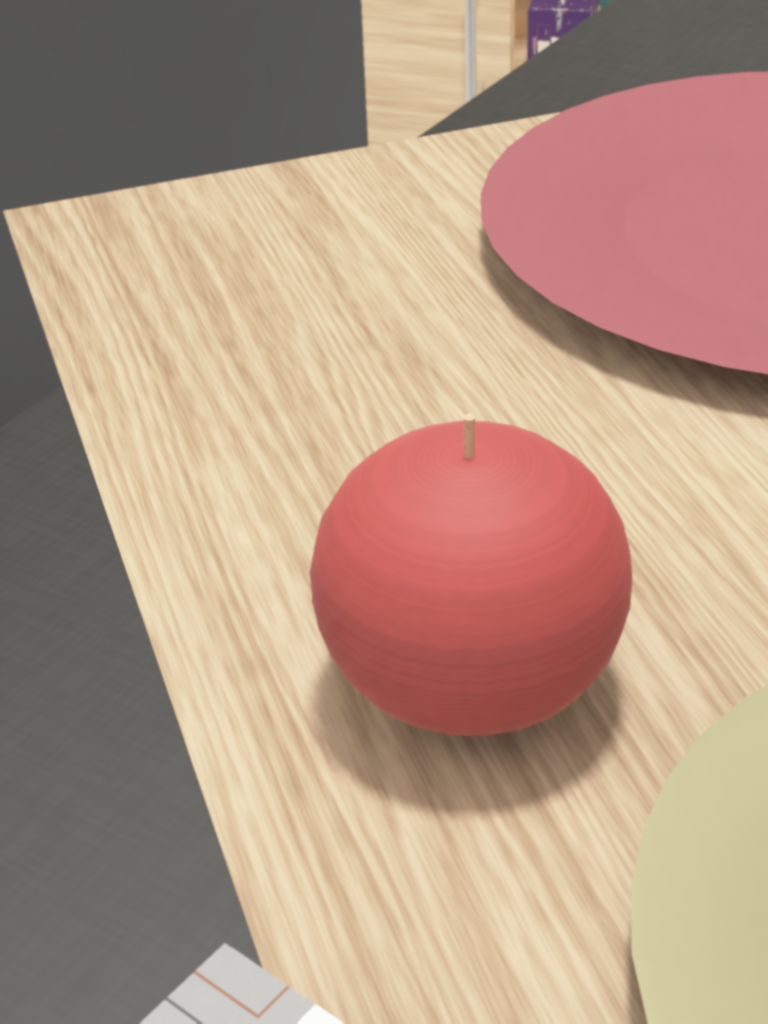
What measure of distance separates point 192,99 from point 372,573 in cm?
60.2

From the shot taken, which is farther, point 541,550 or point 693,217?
point 693,217

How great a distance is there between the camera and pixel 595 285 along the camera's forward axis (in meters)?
0.527

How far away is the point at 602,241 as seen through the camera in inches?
22.17

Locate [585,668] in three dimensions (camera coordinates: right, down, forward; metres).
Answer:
(0.045, 0.035, 0.347)

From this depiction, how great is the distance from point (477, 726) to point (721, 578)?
0.337 feet

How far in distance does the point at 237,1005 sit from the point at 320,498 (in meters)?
0.188

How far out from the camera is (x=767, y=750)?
349 millimetres

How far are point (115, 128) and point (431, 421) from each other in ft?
1.367

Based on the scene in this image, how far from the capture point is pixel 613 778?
36.2cm

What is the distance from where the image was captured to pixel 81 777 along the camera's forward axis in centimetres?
36.9

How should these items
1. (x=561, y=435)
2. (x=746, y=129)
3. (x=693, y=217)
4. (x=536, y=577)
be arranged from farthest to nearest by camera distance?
(x=746, y=129) → (x=693, y=217) → (x=561, y=435) → (x=536, y=577)

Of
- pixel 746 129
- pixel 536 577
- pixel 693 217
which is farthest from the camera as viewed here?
pixel 746 129

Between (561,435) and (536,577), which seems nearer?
(536,577)

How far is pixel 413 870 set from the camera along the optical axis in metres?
0.342

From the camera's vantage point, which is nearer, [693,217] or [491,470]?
[491,470]

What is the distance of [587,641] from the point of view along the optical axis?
34.2 cm

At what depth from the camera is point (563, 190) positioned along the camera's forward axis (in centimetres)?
59.0

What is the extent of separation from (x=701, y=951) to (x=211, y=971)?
0.315 ft

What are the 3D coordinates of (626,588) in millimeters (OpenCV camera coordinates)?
(55, 17, 353)

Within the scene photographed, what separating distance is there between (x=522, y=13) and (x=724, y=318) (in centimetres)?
151.2

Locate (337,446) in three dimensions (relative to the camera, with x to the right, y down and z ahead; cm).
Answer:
(-1.4, -2.0, 47.7)

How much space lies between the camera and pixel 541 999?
31.4 cm
